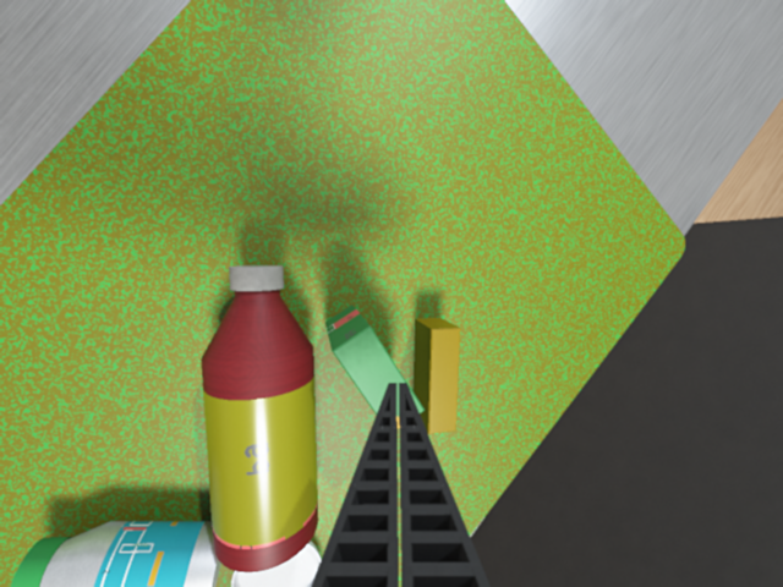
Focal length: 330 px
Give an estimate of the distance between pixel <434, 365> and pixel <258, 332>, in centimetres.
11.6
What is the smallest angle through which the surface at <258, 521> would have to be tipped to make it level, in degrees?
1
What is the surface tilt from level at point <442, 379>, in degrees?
0
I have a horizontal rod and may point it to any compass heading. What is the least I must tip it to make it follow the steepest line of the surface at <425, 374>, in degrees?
88
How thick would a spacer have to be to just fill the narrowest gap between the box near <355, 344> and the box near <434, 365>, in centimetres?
1.7
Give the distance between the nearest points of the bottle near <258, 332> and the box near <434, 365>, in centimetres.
7.7
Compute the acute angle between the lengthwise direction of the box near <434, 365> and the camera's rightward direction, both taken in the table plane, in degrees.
89
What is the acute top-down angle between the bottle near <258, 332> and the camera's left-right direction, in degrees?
90
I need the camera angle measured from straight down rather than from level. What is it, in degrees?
16
